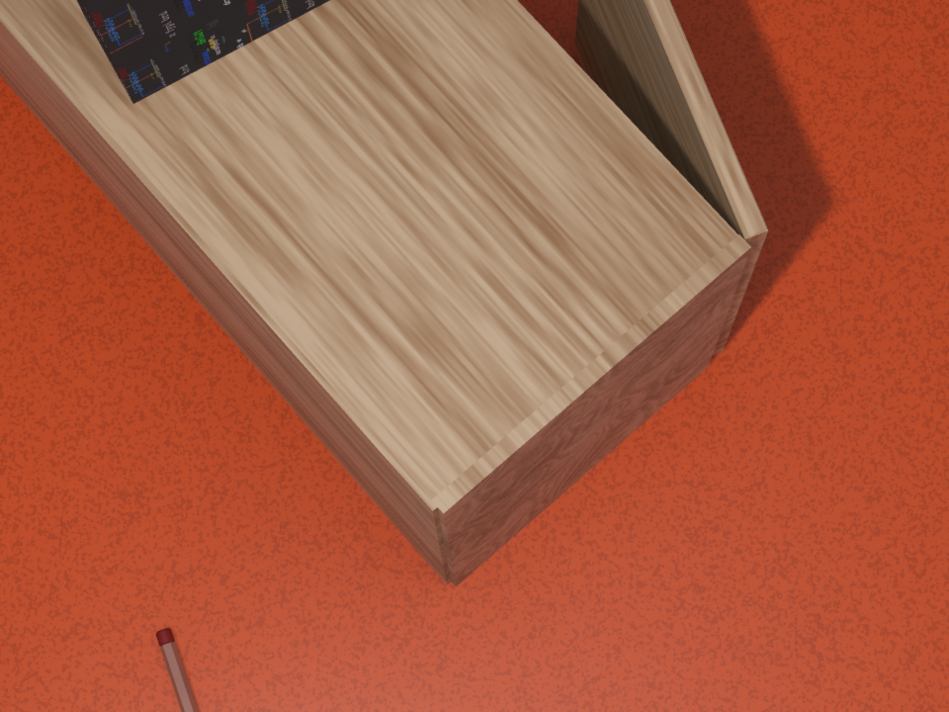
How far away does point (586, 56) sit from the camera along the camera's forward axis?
63.13 inches

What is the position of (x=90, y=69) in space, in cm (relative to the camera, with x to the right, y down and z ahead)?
(-21.8, -16.2, 133.3)

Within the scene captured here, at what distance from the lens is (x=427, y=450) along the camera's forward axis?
1.280 meters

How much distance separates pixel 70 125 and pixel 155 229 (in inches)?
3.33

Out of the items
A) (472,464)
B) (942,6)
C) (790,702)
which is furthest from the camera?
(942,6)

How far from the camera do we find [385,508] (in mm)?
1535

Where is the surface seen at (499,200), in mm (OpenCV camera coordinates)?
(14, -87, 1312)

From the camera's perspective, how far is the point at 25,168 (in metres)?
1.630

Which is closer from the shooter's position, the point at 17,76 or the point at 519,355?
the point at 519,355

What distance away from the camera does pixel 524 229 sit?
130.8cm

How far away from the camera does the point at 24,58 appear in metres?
1.386

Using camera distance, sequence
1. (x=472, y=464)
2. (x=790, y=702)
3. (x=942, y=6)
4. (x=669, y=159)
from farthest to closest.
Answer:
(x=942, y=6) > (x=790, y=702) > (x=669, y=159) > (x=472, y=464)

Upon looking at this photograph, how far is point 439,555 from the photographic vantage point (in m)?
1.439

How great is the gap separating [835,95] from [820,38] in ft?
0.142

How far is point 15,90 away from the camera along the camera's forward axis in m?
1.626

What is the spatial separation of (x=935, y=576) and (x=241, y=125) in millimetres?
565

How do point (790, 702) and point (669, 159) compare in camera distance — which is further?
point (790, 702)

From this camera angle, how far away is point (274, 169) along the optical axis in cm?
131.8

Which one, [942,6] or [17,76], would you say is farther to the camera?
[942,6]

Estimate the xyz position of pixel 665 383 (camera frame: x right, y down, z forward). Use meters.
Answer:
(0.122, 0.017, 1.499)

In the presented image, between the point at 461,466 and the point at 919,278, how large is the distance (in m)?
0.464

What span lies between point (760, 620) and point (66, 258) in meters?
0.531

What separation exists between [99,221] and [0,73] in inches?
4.91
